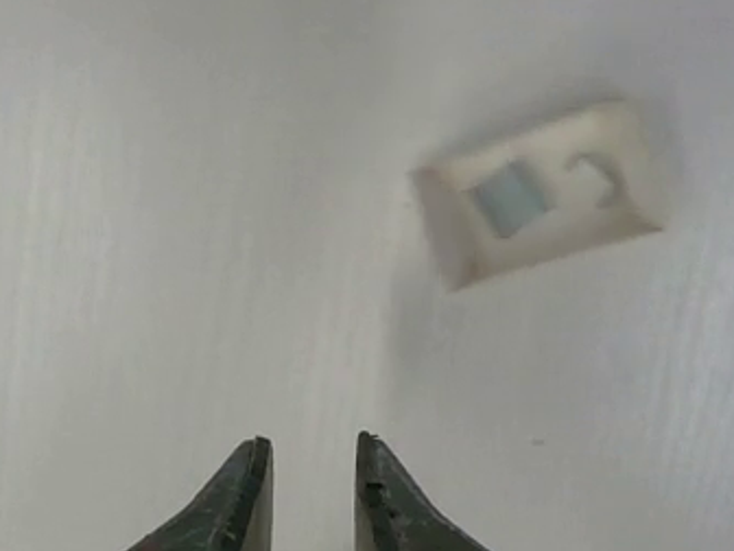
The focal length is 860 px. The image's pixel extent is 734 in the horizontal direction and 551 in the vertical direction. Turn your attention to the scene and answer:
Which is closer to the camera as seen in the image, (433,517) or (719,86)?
(433,517)

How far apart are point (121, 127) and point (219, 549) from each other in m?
0.157

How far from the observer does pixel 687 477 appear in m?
0.214

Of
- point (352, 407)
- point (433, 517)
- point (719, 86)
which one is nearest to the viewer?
point (433, 517)

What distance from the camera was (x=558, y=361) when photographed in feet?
0.704

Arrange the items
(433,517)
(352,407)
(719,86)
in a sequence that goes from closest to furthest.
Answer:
(433,517) → (719,86) → (352,407)

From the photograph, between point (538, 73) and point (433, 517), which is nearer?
point (433, 517)

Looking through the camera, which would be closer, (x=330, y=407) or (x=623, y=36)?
(x=623, y=36)

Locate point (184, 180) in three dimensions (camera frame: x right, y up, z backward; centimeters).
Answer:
(-4.7, 2.4, -22.3)

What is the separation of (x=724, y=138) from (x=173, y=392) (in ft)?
0.500

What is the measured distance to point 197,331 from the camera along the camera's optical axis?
0.229 m

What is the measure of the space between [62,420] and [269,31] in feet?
0.401

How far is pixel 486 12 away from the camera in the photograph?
8.07 inches

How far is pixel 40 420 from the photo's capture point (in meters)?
0.241

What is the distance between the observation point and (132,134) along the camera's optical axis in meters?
0.223

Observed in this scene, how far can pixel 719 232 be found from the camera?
0.204 meters

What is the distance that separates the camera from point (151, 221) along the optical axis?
226mm

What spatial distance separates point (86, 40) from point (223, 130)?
0.141ft

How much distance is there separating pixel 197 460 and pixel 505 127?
0.396 feet

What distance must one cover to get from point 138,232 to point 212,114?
0.037m

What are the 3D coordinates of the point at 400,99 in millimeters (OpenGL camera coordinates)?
(8, 42, -211)

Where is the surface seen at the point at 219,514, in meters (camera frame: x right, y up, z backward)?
(-0.018, -0.029, -0.101)

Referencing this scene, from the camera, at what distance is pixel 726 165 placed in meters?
0.202
